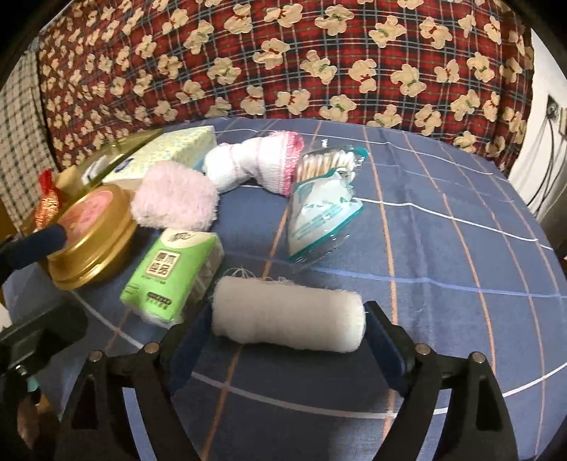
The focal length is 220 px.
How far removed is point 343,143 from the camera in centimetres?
31.6

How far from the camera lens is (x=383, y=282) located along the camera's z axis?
14.0cm

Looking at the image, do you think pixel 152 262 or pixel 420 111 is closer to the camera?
pixel 152 262

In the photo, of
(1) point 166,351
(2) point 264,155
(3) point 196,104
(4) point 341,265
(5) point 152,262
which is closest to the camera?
(1) point 166,351

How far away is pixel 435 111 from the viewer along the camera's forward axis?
1.039ft

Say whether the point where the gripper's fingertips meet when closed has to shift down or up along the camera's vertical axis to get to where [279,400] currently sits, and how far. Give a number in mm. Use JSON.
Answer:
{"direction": "down", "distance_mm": 45}

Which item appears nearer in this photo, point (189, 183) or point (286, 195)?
point (189, 183)

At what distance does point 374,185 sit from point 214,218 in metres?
0.17

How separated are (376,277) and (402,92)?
413mm

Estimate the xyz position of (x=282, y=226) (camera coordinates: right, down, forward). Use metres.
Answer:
(-0.003, -0.015, 0.181)

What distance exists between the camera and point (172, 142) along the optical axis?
0.670ft

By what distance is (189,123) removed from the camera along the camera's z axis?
44.8cm

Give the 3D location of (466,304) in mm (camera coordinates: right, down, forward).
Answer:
(136, 46, 118)

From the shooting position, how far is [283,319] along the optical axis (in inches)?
3.82

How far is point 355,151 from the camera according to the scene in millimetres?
177

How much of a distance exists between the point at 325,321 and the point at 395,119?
18.12 inches

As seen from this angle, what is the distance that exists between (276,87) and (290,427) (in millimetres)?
515

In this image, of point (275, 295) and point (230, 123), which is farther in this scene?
point (230, 123)

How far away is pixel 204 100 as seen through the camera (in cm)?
40.6

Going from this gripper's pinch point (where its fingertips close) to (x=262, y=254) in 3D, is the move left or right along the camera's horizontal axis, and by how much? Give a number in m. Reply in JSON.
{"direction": "left", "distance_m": 0.019}

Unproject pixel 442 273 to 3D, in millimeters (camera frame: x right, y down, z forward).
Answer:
(124, 23, 140)

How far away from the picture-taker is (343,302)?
99 millimetres

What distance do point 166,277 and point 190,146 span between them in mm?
166

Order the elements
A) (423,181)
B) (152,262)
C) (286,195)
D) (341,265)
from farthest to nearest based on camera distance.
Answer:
(423,181), (286,195), (341,265), (152,262)

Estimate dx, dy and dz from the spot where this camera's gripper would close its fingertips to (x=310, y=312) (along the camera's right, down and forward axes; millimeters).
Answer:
(10, -5, -32)

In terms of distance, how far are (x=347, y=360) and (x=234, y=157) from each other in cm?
18.7

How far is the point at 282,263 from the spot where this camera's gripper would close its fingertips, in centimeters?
3.5
